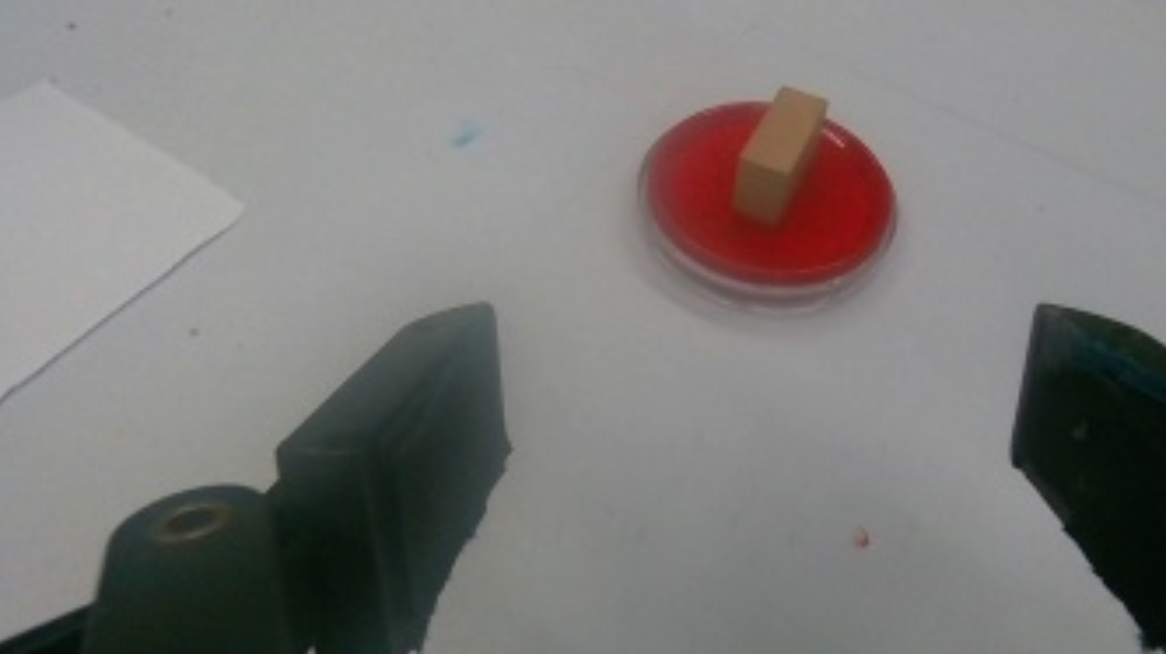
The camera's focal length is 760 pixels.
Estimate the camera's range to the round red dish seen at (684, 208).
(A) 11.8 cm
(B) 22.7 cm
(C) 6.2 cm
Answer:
B
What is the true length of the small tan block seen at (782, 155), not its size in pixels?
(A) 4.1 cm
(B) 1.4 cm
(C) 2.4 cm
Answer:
A
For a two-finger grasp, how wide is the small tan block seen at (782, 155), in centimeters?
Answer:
1.7 cm
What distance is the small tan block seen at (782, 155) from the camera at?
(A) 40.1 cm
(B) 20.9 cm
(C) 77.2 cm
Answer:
B
